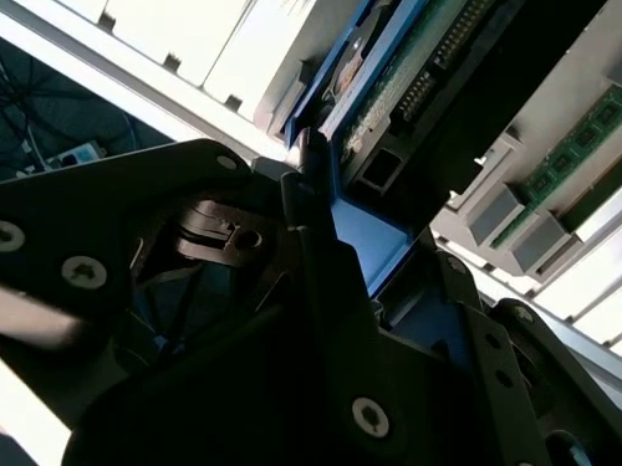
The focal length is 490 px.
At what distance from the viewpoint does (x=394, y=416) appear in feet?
0.22

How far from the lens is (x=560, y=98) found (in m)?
0.26

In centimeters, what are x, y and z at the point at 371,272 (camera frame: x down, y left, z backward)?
(1.1, -1.6, -13.4)

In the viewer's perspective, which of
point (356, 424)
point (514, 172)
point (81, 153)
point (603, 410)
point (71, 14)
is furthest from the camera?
point (81, 153)

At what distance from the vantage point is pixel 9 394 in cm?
6.7

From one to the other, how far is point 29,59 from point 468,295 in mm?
1230

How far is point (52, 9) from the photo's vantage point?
253 mm

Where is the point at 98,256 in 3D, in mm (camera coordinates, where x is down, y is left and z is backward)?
(4, 32, -73)

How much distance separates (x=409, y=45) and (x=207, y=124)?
18.3cm

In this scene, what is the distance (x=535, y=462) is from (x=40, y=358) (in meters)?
0.07

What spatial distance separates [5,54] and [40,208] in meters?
1.24

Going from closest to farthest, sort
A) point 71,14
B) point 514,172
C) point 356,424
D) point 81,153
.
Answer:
point 356,424 → point 71,14 → point 514,172 → point 81,153

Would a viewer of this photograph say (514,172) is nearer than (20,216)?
No

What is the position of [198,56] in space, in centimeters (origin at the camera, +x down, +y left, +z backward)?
(-9.7, 6.2, -26.6)

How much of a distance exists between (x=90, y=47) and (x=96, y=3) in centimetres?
2.4

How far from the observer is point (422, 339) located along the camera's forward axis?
0.11 meters

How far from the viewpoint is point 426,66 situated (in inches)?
4.50

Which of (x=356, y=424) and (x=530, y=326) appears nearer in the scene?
(x=356, y=424)

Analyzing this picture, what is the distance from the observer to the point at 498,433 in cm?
7.5

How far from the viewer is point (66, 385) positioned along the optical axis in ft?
0.22

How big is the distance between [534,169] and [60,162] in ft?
3.87

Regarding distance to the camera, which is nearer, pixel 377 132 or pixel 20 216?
pixel 20 216

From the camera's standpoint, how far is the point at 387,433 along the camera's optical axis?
0.07 meters
